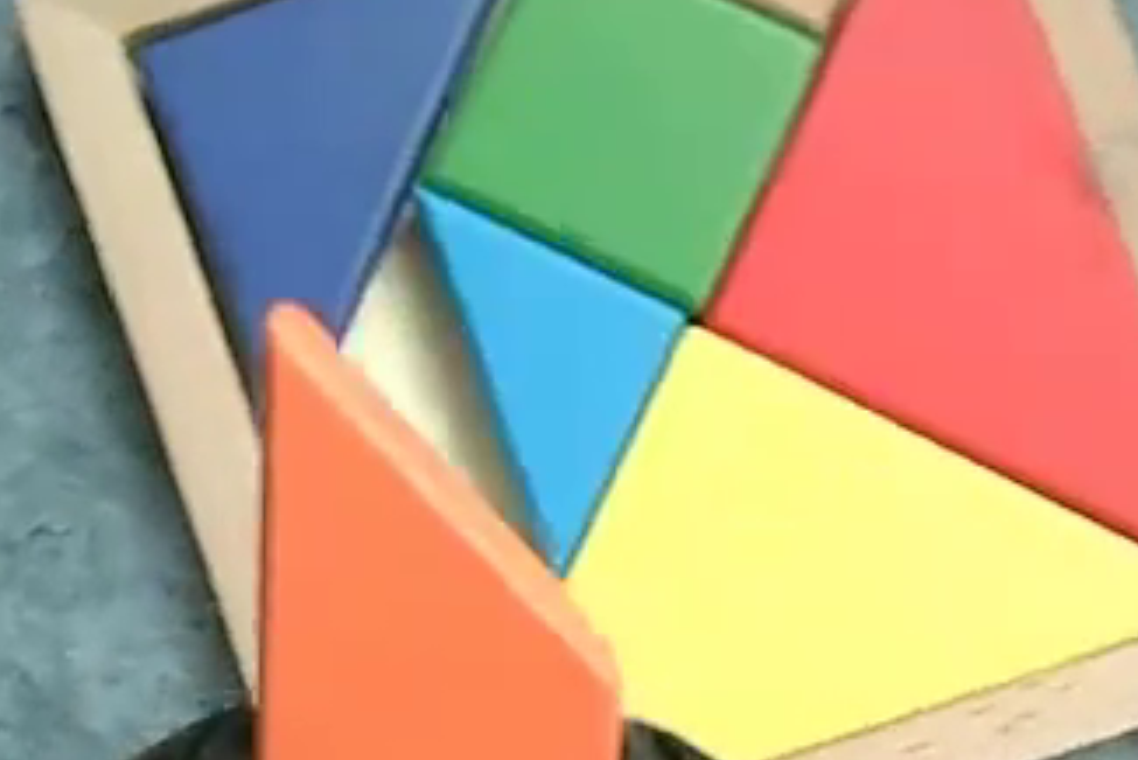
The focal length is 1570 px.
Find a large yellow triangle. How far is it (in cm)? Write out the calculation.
Position in the image: (803, 572)
Edges: (822, 740), (961, 457)
Span in pixels = sqrt((961 - 822)^2 + (740 - 457)^2) = 315 px
Physical span: about 3.5 cm
Distance = focal length * physical span / span in pixels = 1570 * 3.5 / 315 = 17.4 cm
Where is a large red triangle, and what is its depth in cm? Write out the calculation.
Position in the image: (933, 264)
Edges: (739, 338), (1100, 196)
Span in pixels = sqrt((1100 - 739)^2 + (338 - 196)^2) = 388 px
Physical span: about 4.4 cm
Distance = focal length * physical span / span in pixels = 1570 * 4.4 / 388 = 17.8 cm
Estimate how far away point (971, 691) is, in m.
0.176
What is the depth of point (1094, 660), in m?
0.177
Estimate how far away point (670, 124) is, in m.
0.180
